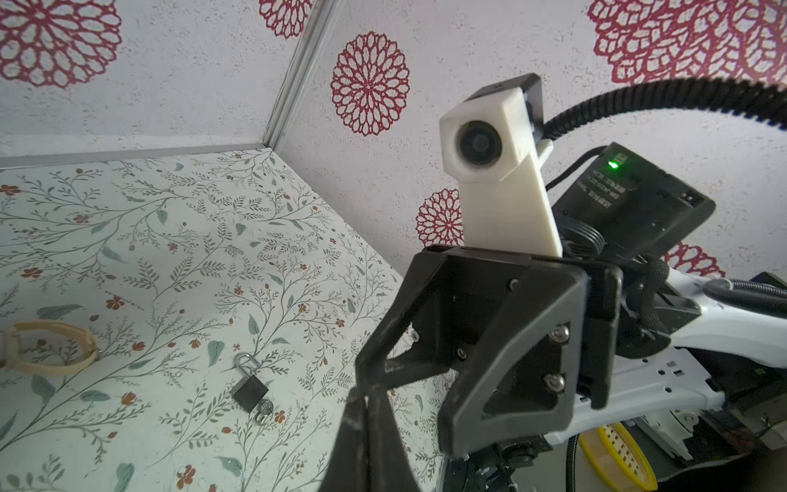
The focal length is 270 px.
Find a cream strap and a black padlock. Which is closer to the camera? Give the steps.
Cream strap: pixel (50, 325), depth ≈ 27.5 cm
Black padlock: pixel (250, 390), depth ≈ 34.2 cm
Depths: 27.5 < 34.2
Answer: cream strap
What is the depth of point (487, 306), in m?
0.149
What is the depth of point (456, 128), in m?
0.131
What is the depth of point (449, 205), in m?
0.676
